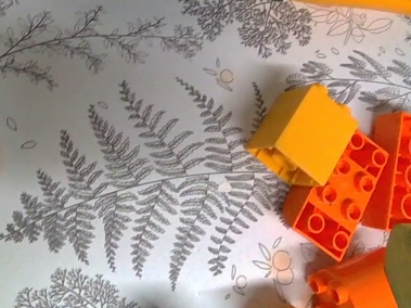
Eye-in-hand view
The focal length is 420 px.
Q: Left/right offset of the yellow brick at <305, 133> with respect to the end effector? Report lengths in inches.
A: 2.5 to the right
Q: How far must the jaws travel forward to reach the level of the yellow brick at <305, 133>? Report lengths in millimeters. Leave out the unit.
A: 101
